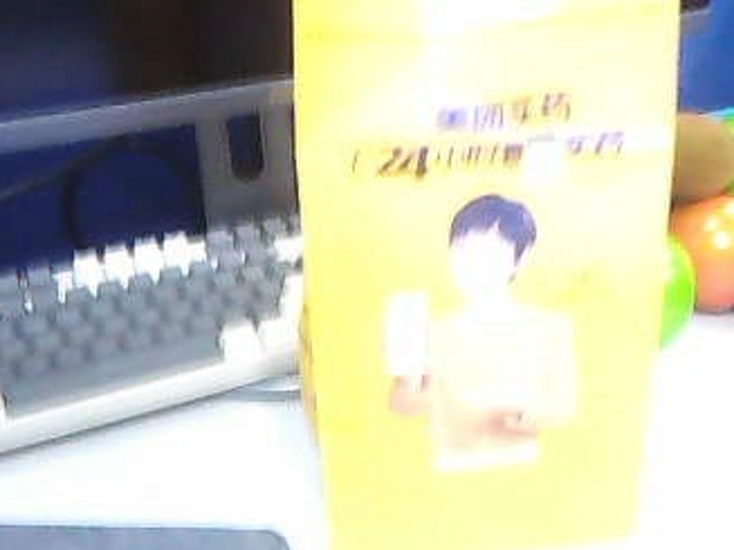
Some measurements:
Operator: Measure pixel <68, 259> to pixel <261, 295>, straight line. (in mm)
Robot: Measured point to point, pixel <68, 259> and pixel <261, 295> are 149 mm apart.
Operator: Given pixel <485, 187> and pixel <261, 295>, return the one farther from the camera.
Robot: For pixel <485, 187> versus pixel <261, 295>, the deeper object is pixel <261, 295>.
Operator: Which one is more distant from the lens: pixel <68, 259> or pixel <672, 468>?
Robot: Of pixel <68, 259> and pixel <672, 468>, the one farther from the camera is pixel <68, 259>.
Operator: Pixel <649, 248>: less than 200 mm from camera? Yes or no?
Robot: no
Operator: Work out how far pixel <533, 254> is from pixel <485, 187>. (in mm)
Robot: Measured point to point, pixel <533, 254> and pixel <485, 187> are 37 mm apart.
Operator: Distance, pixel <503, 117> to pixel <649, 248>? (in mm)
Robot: The straight-line distance between pixel <503, 117> and pixel <649, 248> is 87 mm.
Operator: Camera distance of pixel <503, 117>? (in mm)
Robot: Relative to the camera, pixel <503, 117> sits at a depth of 383 mm.
